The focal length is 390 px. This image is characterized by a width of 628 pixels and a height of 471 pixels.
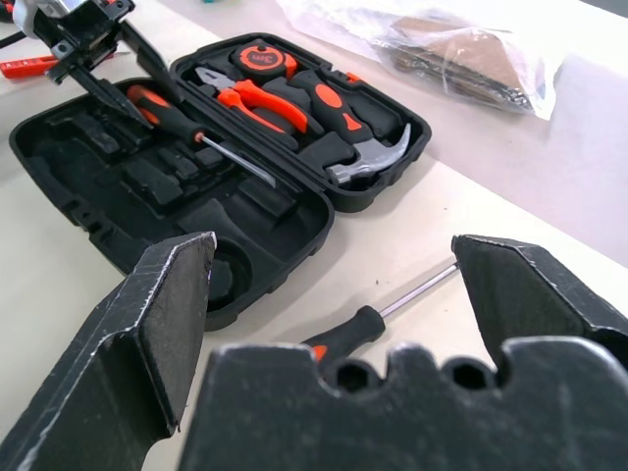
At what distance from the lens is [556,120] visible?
44.5 centimetres

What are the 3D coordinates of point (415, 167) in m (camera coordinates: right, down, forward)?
(0.101, -0.065, 0.376)

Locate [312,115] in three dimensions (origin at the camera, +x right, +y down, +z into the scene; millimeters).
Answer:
(2, -114, 373)

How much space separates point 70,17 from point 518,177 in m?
0.410

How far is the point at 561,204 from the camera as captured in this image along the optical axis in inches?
14.33

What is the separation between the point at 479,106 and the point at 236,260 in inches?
13.58

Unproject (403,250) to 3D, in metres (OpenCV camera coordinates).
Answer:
(0.074, 0.013, 0.313)

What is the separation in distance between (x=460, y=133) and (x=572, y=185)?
119mm

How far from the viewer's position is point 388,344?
0.263 meters

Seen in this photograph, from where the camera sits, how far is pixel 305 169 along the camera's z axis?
0.315 meters

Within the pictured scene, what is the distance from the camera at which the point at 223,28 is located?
49.7 cm

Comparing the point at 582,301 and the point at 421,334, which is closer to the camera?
the point at 582,301

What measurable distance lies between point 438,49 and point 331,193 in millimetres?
267

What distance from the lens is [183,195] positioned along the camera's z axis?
0.300 m

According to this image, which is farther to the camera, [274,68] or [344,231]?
[274,68]

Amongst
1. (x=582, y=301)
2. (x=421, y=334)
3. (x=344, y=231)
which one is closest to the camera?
(x=582, y=301)

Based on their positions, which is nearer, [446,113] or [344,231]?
[344,231]

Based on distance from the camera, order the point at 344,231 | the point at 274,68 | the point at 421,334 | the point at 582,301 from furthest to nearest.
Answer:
the point at 274,68 > the point at 344,231 > the point at 421,334 > the point at 582,301

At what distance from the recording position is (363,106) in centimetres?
38.3

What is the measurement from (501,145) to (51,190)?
411 mm

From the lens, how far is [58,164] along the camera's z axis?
31.2 centimetres

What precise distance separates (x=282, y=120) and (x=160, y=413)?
1.074 feet

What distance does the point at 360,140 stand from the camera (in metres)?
0.348
